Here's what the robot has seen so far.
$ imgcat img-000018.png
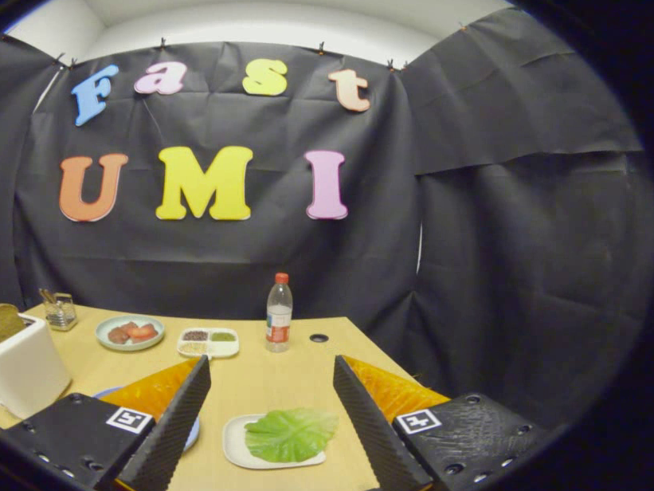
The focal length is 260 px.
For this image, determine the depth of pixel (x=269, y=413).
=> ~33.2 cm
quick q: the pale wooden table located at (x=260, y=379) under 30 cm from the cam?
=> no
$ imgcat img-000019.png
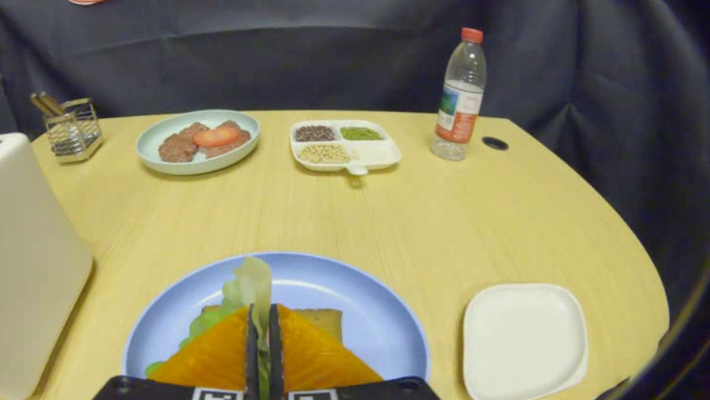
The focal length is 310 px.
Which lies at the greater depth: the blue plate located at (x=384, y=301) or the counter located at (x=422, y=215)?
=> the counter
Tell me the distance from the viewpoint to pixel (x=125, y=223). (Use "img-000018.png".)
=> ~71.7 cm
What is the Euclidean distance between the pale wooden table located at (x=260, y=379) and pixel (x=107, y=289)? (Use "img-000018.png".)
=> ~72.6 cm
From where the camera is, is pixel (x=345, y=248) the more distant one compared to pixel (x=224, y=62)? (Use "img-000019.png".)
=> no
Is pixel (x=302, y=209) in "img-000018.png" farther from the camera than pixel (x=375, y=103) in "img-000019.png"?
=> yes
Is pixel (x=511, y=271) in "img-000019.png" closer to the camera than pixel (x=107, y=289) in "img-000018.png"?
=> yes
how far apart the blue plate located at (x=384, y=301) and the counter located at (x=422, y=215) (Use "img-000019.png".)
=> ~17.4 cm
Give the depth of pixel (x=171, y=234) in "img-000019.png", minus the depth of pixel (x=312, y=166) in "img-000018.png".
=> -67.0 cm
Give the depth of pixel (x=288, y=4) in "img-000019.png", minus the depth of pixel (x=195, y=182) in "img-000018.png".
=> -26.8 cm
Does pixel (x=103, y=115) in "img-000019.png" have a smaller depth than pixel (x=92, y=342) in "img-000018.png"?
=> no
